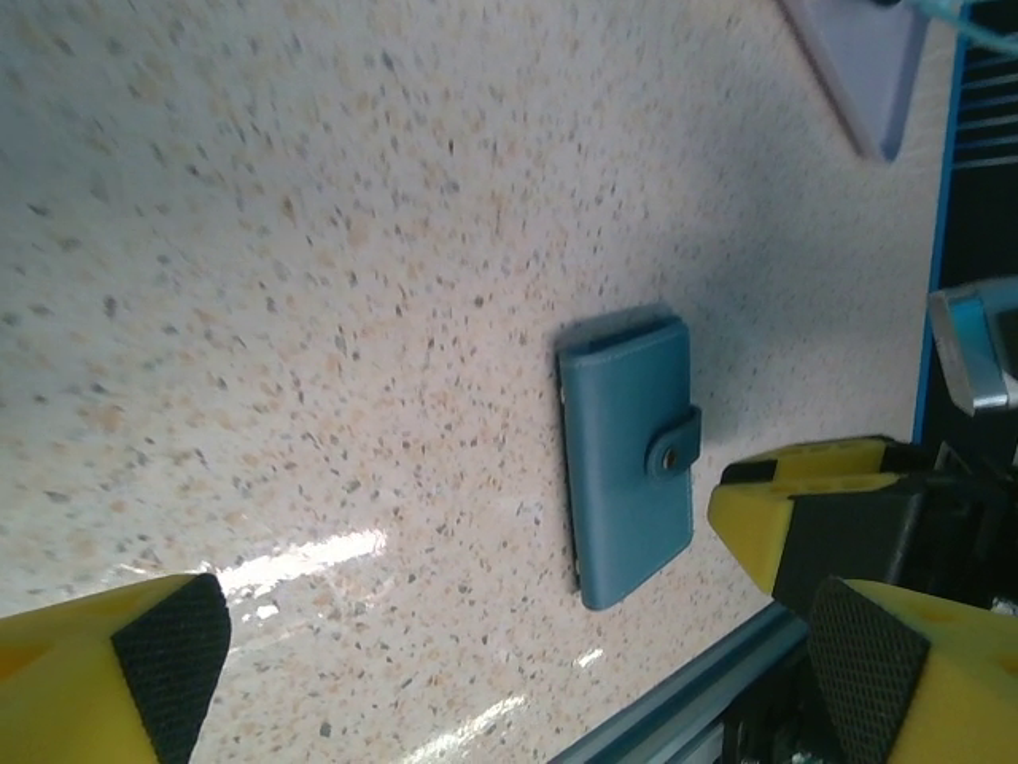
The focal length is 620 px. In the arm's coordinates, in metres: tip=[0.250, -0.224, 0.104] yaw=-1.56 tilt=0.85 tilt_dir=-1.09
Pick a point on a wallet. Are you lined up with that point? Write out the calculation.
Wallet: at (630, 420)
Going straight down, the gripper lands at: (260, 480)
Gap right in the picture ~ 0.134 m
Gap up in the picture ~ 0.001 m
Picture right, in the arm's axes = (cos(yaw), sin(yaw)) = (cos(-1.56), sin(-1.56)) = (0.011, -1.000)
Picture up, in the arm's axes = (-sin(yaw), cos(yaw)) = (1.000, 0.011)
Move = gap right * picture right + gap up * picture up = 0.134 * (0.011, -1.000) + 0.001 * (1.000, 0.011) = (0.002, -0.134) m
Target = tip + move = (0.250, -0.224) + (0.002, -0.134) = (0.252, -0.358) m
Length of the move = sqrt(0.002**2 + (-0.134)**2) = 0.134 m
Lined up (within 0.02 m)? 0.134 >= 0.02, so no
